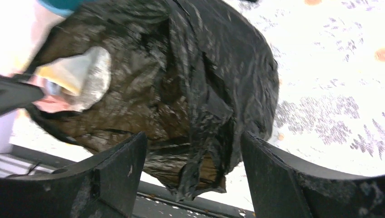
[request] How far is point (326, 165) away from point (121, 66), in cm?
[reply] ~41.5 cm
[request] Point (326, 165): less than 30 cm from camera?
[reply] no
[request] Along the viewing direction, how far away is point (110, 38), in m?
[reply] ~0.271 m
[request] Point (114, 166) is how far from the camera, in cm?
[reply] ~9.1 cm
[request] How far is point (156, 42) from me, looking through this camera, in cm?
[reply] ~23.8 cm
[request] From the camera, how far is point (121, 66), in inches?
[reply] ~12.4 in
